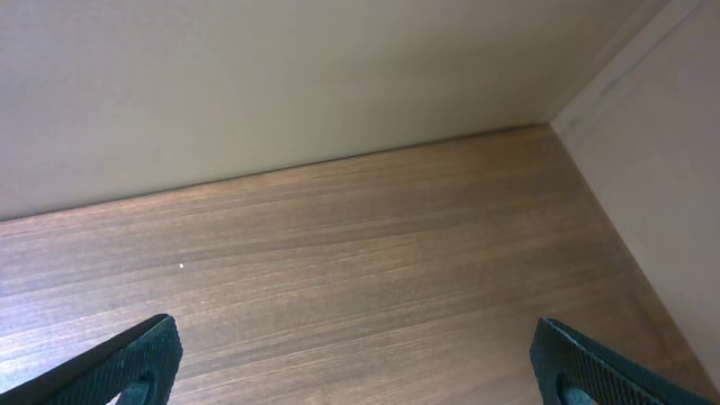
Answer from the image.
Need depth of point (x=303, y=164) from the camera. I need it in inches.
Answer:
21.0 in
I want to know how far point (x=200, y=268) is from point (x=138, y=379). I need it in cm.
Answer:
39.7 cm
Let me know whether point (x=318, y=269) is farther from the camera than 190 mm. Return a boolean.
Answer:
true
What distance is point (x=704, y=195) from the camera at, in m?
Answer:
0.439 m
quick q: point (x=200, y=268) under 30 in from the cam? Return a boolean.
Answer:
true
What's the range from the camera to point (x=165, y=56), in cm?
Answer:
30.9 cm
